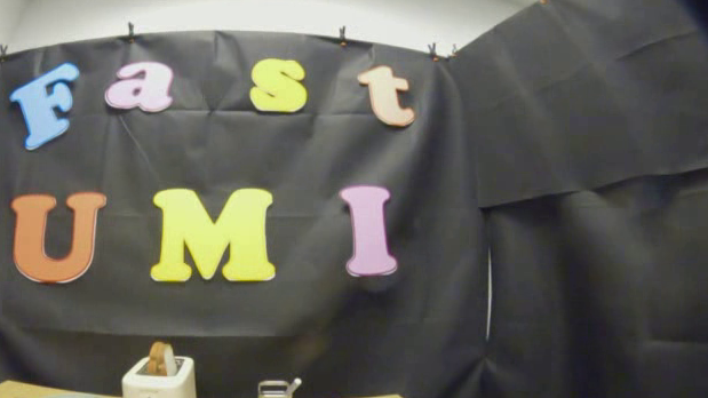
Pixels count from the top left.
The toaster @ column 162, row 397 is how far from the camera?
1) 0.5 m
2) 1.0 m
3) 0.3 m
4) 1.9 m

1

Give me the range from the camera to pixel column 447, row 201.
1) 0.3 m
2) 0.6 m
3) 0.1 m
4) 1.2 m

4

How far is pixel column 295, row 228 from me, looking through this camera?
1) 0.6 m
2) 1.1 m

2

